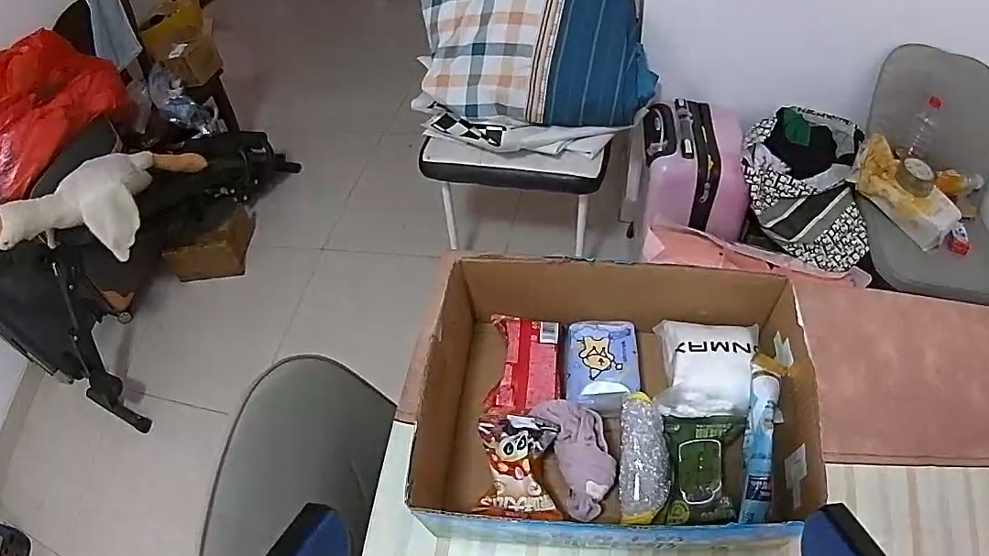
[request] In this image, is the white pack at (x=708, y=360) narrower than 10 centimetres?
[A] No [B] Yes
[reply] [B]
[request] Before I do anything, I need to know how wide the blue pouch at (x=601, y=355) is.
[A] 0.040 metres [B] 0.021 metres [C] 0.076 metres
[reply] [C]
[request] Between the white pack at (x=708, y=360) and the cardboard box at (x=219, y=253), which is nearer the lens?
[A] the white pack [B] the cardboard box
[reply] [A]
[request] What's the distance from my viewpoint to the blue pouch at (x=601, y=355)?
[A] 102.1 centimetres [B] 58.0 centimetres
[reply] [B]
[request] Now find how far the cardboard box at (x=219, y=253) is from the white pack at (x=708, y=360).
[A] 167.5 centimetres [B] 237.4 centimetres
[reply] [A]
